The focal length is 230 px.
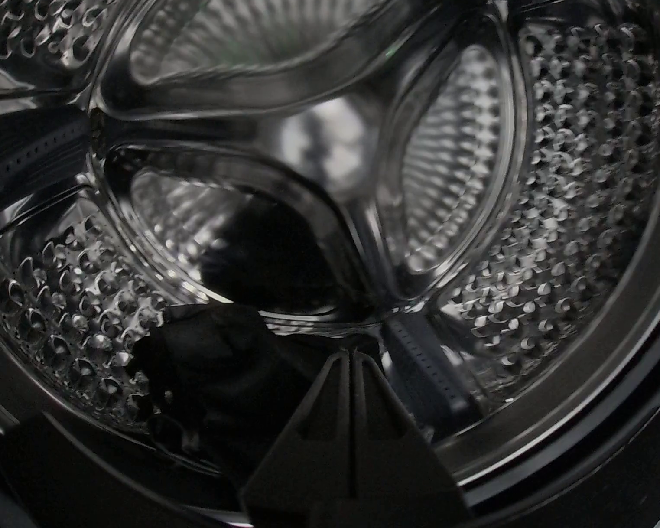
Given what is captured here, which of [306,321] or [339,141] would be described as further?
[306,321]

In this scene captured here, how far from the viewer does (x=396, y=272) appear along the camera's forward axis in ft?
0.900

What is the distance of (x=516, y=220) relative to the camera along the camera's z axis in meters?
0.214

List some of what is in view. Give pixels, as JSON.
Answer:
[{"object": "steel drum", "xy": [589, 121]}]

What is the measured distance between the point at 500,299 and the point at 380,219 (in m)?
0.170

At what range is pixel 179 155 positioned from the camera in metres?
0.179

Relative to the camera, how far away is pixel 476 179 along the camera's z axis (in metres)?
0.245

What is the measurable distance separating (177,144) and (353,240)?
20.2 cm

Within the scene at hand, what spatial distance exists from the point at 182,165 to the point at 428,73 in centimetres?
24.8

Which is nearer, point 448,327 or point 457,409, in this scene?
point 457,409

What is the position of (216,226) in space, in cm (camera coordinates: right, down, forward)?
(-12.0, -3.7, 22.2)

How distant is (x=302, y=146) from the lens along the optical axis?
0.568 ft

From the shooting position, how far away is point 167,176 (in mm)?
190

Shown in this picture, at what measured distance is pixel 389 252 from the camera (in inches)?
10.02

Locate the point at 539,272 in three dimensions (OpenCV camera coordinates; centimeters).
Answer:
(22.1, 1.6, 18.3)

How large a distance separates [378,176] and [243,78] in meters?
0.146

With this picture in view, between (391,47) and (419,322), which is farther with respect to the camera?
(419,322)

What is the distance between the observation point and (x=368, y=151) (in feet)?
0.592
